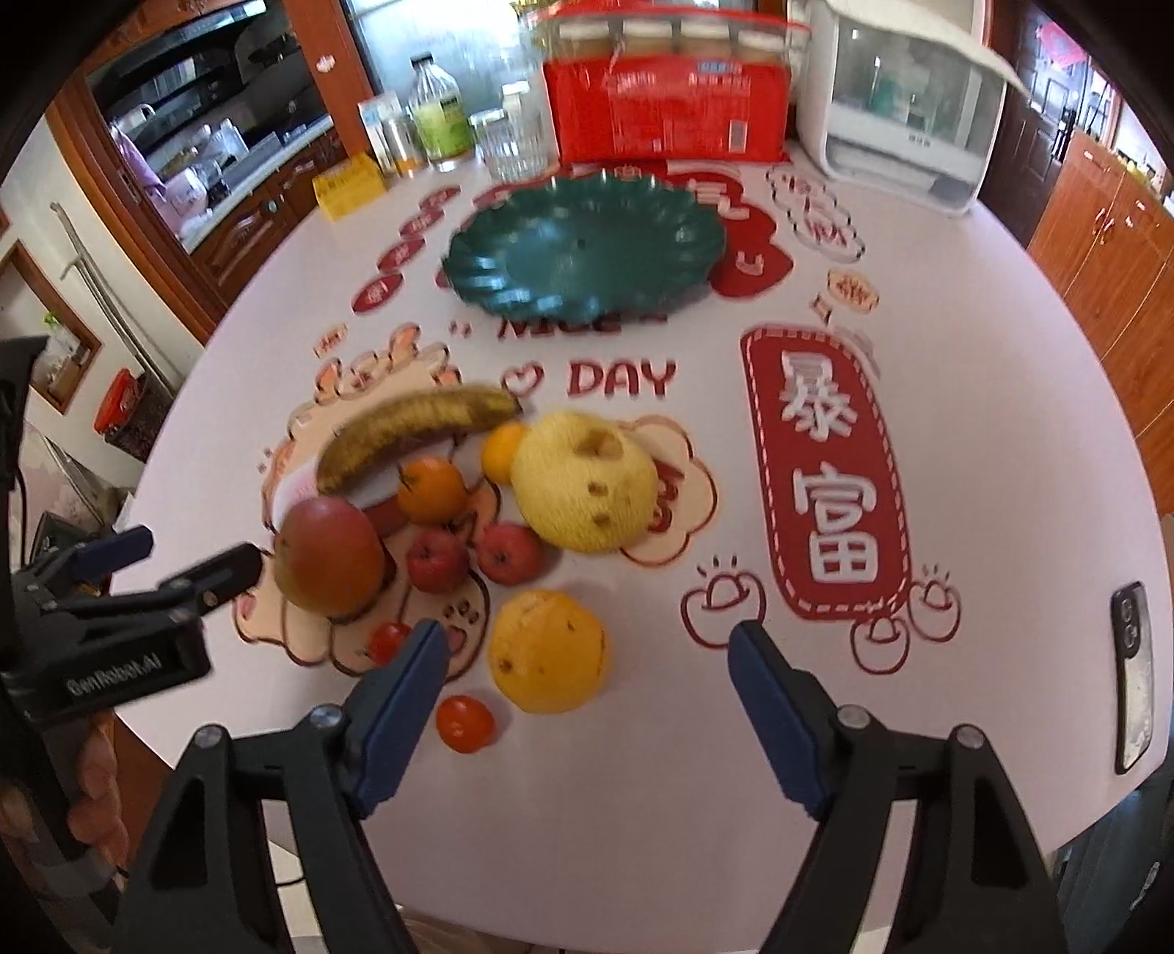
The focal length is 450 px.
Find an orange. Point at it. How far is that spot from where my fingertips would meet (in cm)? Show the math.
Where the fingertips would meet: at (592, 628), depth ~ 12.9 cm
Orange: at (549, 652), depth ~ 17.1 cm
Ahead = object depth - fingertip depth = 17.1 - 12.9 = 4.2 cm
Right of the fingertips ~ -1.7 cm
Down from the fingertips ~ 2.2 cm
Straight-line distance = sqrt(ahead**2 + right**2 + down**2) = sqrt(4.2**2 + (-1.7)**2 + 2.2**2) = 5.0 cm
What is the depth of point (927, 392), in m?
0.255
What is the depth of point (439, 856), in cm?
17.5
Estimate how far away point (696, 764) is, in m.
0.186
